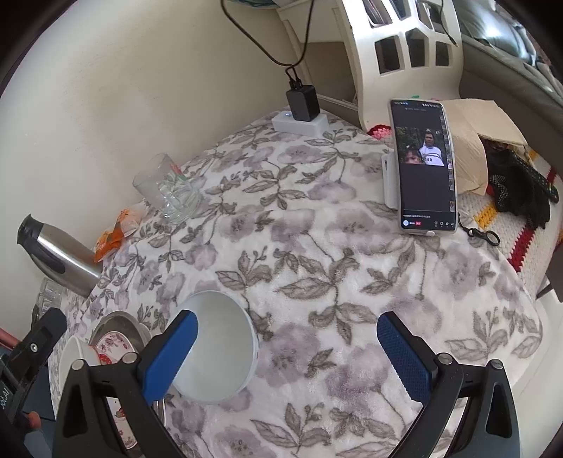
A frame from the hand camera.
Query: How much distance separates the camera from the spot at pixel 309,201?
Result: roughly 0.288 metres
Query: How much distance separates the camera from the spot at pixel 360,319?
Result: roughly 0.196 metres
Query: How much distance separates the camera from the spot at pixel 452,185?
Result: roughly 0.183 metres
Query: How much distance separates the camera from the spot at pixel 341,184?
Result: roughly 0.287 metres
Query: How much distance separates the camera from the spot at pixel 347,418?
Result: roughly 0.151 metres
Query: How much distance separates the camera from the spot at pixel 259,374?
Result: roughly 0.198 metres
